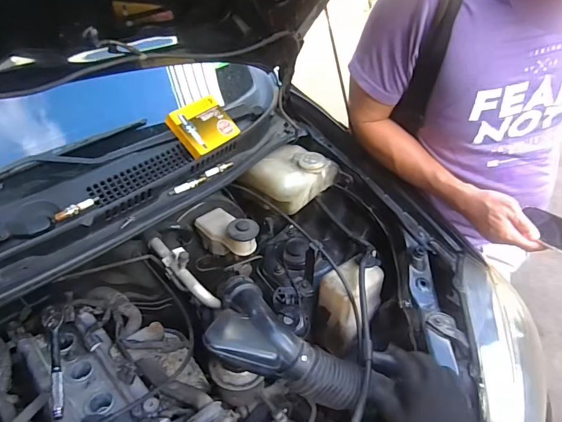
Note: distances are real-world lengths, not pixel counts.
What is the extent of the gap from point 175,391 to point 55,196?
0.368 meters

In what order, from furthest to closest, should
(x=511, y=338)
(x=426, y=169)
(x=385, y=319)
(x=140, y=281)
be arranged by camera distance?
1. (x=140, y=281)
2. (x=385, y=319)
3. (x=426, y=169)
4. (x=511, y=338)

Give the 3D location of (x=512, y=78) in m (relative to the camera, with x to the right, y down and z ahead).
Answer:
(0.371, -0.212, 0.645)

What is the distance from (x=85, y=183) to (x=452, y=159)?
64.6 cm

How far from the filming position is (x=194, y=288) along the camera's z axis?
64.2cm

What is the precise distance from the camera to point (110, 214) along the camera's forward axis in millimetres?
594

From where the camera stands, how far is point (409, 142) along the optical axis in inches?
29.69

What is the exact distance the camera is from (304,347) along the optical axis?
0.594m

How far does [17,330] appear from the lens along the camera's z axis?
2.346ft

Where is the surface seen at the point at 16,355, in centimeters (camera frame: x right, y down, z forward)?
(-46.1, 25.1, 67.8)

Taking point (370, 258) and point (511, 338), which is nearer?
point (511, 338)

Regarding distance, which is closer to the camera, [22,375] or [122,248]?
[22,375]

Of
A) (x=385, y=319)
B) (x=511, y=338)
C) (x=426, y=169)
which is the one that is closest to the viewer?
(x=511, y=338)

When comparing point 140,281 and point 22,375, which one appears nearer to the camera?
point 22,375

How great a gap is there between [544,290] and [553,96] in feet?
5.169

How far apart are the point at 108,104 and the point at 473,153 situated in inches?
99.53

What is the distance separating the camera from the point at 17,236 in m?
0.547

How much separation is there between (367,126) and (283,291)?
1.241 ft

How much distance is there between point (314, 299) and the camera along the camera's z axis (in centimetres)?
84.0

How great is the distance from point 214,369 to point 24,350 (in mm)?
342

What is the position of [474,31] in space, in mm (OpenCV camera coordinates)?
(291, -269, 607)

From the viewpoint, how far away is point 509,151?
2.412 ft

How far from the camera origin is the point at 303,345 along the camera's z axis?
59.6 cm
